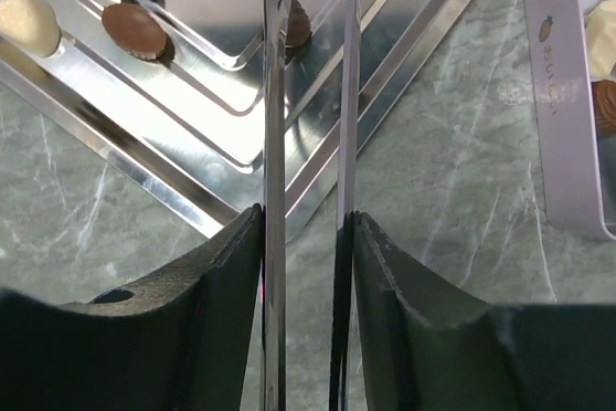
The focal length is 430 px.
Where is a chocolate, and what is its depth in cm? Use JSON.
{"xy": [134, 30], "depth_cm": 23.9}
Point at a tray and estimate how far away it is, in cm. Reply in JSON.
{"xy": [180, 124], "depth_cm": 25.7}
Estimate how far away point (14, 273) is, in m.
0.25
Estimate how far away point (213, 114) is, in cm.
25.8
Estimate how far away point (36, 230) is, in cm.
25.2
